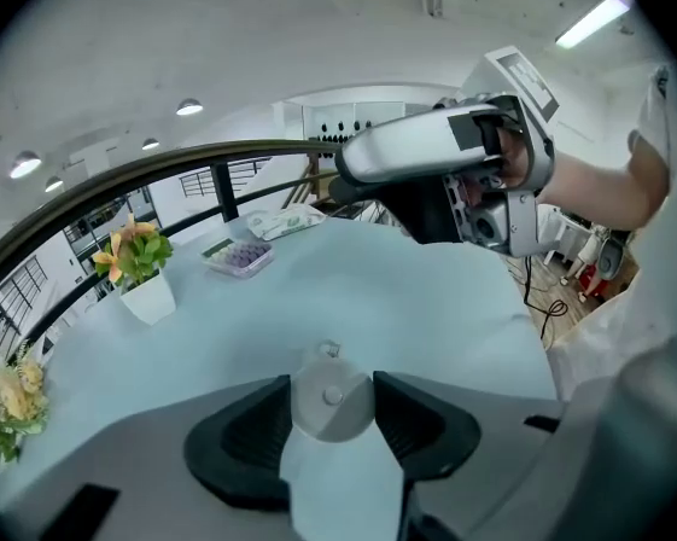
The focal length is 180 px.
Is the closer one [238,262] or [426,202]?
[426,202]

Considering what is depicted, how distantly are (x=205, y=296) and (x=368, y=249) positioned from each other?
0.31 meters

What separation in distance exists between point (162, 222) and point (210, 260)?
19.784 feet

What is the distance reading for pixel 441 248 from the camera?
1.285ft

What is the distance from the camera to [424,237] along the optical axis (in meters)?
0.16

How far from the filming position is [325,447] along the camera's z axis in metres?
0.10

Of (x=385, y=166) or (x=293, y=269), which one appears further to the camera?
(x=293, y=269)

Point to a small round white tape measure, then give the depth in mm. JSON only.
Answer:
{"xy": [331, 407], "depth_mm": 83}

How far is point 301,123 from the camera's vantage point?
12.738ft

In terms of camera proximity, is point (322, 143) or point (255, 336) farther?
point (322, 143)

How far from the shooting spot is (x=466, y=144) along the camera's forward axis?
2.78 inches

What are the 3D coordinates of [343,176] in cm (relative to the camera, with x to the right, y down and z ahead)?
(0.3, -4.7, 8.7)

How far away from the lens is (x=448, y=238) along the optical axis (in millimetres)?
158

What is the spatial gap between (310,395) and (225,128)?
5.48 m

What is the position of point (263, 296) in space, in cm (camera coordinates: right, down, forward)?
(-11.0, 3.8, 25.3)

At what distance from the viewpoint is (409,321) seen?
21.7 cm

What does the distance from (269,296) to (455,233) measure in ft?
0.79

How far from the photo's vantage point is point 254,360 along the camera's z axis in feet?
0.55
